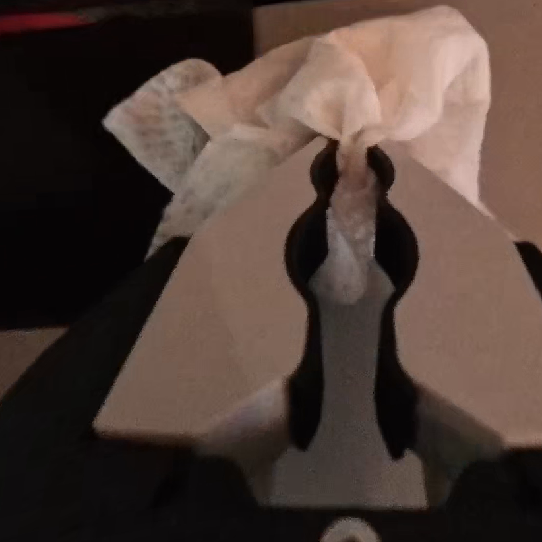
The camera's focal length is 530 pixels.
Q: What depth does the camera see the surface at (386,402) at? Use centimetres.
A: 8.4 centimetres
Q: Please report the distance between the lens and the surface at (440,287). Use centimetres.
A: 8.3 centimetres
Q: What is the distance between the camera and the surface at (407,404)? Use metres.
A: 0.074 metres
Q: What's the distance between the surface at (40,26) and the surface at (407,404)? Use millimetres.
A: 178 millimetres
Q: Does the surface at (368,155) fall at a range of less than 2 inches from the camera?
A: No
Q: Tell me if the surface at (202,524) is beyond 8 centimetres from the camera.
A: No
